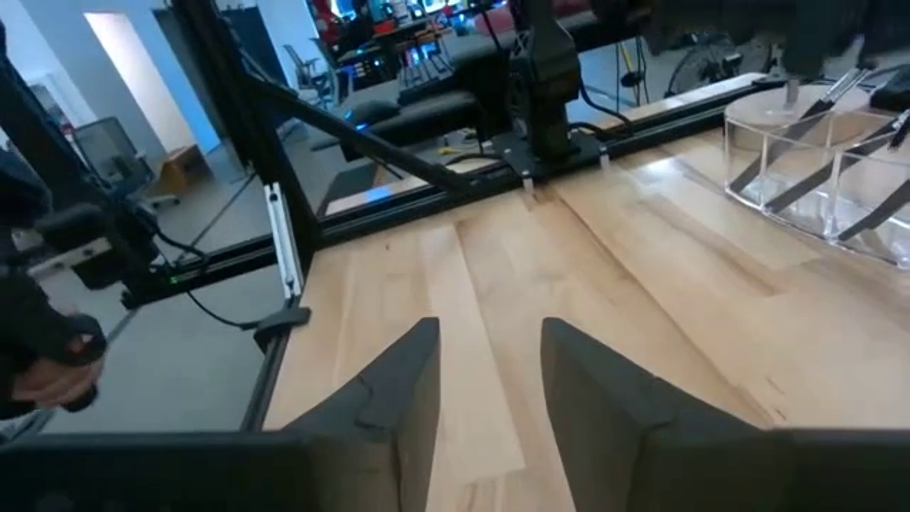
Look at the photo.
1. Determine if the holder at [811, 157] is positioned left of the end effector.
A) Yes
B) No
B
